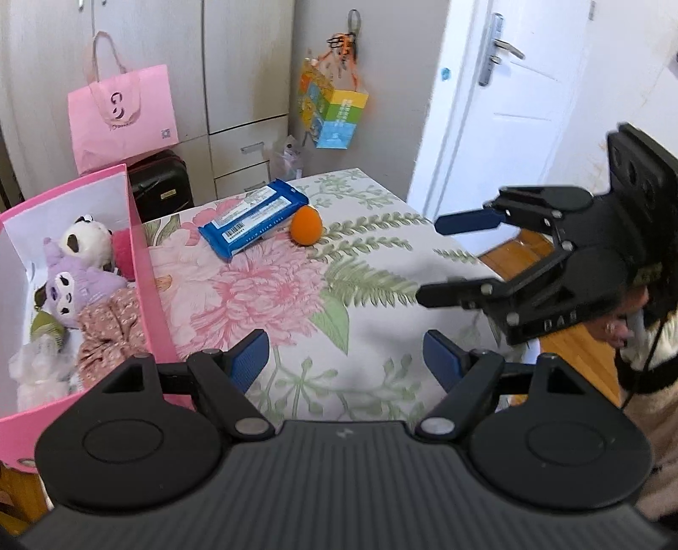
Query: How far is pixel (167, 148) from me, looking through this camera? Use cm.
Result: About 75.8 cm from the camera.
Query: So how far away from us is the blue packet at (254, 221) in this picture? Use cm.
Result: 36.2 cm.
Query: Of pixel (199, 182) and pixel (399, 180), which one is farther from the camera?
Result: Pixel (199, 182) is more distant.
